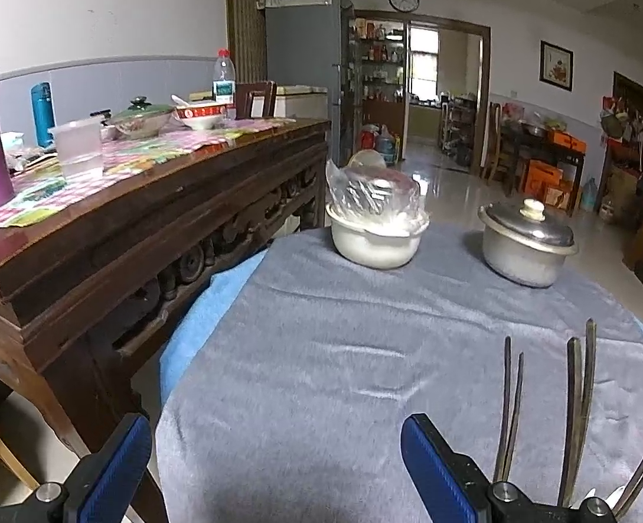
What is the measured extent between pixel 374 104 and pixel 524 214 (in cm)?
423.0

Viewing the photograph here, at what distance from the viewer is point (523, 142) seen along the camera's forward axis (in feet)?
12.061

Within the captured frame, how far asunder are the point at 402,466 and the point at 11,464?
938mm

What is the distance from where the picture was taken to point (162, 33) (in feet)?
5.119

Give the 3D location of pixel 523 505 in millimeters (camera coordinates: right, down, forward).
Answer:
(52, 55, 63)

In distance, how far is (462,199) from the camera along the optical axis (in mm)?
3267

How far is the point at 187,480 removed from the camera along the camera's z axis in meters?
0.261

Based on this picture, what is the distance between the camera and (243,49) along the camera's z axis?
8.006 feet

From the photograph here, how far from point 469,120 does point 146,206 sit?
5.002 m

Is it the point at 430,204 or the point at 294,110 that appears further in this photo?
the point at 430,204

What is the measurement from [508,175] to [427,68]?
5.744 ft

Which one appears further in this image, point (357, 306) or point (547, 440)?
point (357, 306)

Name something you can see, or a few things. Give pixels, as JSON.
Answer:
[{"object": "utensils", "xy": [575, 406]}]

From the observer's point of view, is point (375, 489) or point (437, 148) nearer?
point (375, 489)

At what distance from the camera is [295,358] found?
41.4 centimetres

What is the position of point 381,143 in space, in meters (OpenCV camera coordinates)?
(0.753, -1.448, 4.234)

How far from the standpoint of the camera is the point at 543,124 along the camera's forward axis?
12.439 feet

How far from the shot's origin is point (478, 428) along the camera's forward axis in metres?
0.332
